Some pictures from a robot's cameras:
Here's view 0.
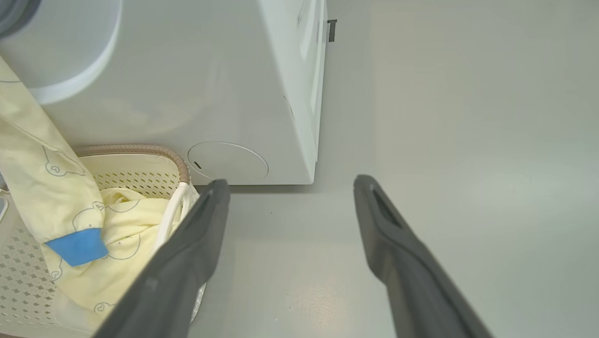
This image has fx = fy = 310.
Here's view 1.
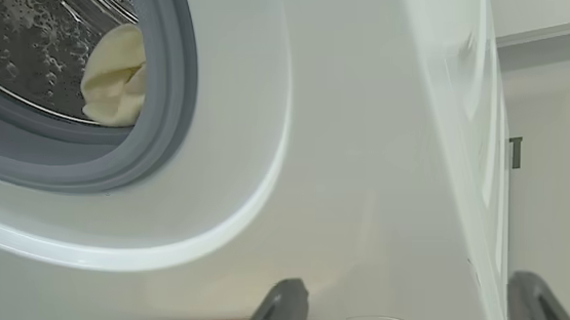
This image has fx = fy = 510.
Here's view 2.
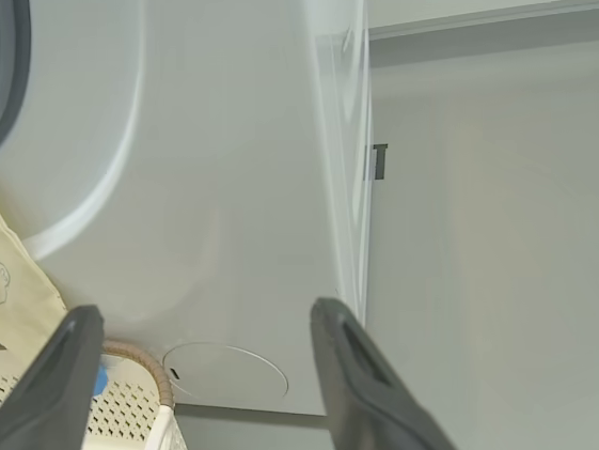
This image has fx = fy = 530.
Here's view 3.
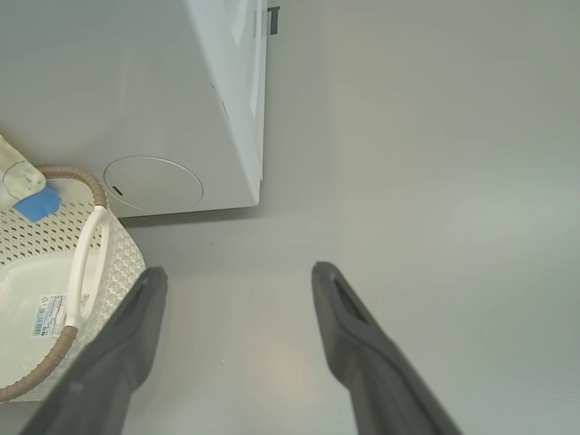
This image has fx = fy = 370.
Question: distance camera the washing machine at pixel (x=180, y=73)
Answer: about 0.289 m

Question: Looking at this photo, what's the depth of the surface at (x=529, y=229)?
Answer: about 0.435 m

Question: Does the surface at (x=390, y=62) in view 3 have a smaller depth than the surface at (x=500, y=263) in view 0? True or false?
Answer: false

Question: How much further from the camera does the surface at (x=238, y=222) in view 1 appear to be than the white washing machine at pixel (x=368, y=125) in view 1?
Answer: about 0.104 m

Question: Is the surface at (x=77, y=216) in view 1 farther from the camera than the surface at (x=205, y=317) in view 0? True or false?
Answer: true

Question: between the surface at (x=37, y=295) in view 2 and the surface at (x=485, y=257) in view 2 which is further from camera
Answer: the surface at (x=485, y=257) in view 2

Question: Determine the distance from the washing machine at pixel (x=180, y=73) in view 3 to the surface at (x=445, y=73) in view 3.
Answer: about 0.431 m

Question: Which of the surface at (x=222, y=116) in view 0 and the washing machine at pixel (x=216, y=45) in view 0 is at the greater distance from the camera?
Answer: the surface at (x=222, y=116) in view 0

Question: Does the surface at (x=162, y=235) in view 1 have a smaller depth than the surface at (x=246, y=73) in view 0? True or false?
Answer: false

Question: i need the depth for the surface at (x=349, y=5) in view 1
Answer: about 0.284 m

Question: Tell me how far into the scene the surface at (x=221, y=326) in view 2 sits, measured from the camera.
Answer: about 0.393 m

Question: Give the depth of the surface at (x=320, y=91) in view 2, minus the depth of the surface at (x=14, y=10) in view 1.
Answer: -0.360 m

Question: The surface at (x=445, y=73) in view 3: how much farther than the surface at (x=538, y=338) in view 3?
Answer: about 0.209 m

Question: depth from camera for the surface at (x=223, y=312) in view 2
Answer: about 0.381 m

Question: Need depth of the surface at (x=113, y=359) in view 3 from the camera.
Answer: about 0.073 m

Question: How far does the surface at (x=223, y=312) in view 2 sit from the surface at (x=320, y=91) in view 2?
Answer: about 0.182 m

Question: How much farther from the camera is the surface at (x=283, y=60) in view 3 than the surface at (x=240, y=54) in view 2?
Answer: 0.399 m

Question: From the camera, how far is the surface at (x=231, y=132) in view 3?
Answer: about 0.350 m

